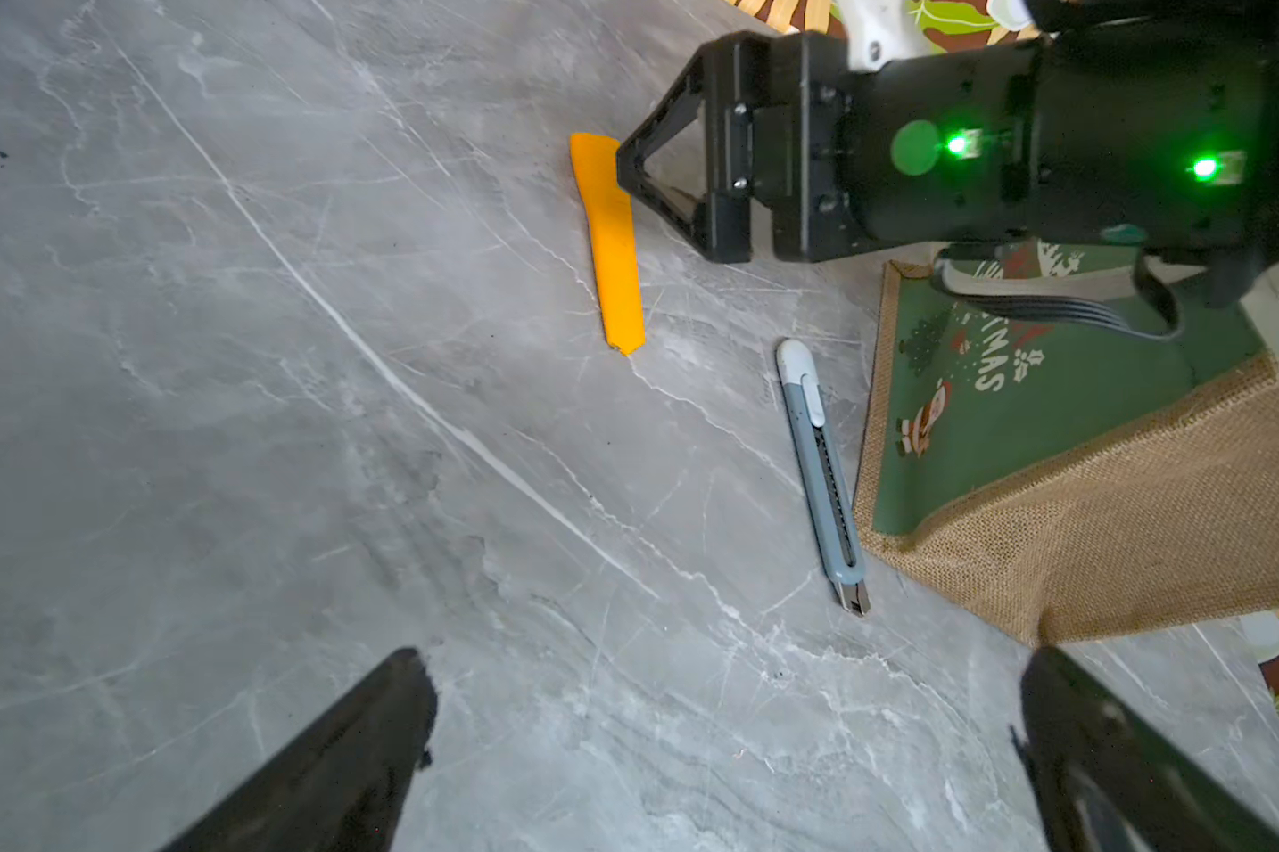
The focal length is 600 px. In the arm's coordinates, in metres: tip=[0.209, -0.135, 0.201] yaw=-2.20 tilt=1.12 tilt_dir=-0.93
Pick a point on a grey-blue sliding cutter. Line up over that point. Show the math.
Grey-blue sliding cutter: pixel (826, 475)
Spot straight below the gripper: (460, 725)
Gap right in the picture ≈ 0.186 m
Gap up in the picture ≈ 0.128 m
Picture right, in the arm's axes = (cos(yaw), sin(yaw)) = (cos(-2.20), sin(-2.20)) = (-0.589, -0.808)
Picture up, in the arm's axes = (-sin(yaw), cos(yaw)) = (0.808, -0.589)
Move = gap right · picture right + gap up · picture up = 0.186 · (-0.589, -0.808) + 0.128 · (0.808, -0.589) = (-0.006, -0.226) m
New position = tip + move = (0.209, -0.135) + (-0.006, -0.226) = (0.203, -0.361) m
Length of the move = √((-0.006)² + (-0.226)²) = 0.226 m
Lined up already (within 0.02 m)? 0.226 ≥ 0.02, so no
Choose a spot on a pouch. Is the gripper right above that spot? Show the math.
Pouch: pixel (1028, 446)
Spot straight below the gripper: (460, 725)
Gap right in the picture ≈ 0.224 m
Gap up in the picture ≈ 0.114 m
Picture right, in the arm's axes = (cos(yaw), sin(yaw)) = (cos(-2.20), sin(-2.20)) = (-0.589, -0.808)
Picture up, in the arm's axes = (-sin(yaw), cos(yaw)) = (0.808, -0.589)
Move = gap right · picture right + gap up · picture up = 0.224 · (-0.589, -0.808) + 0.114 · (0.808, -0.589) = (-0.040, -0.248) m
New position = tip + move = (0.209, -0.135) + (-0.040, -0.248) = (0.169, -0.383) m
Length of the move = √((-0.040)² + (-0.248)²) = 0.251 m
Lined up (within 0.02 m)? 0.251 ≥ 0.02, so no
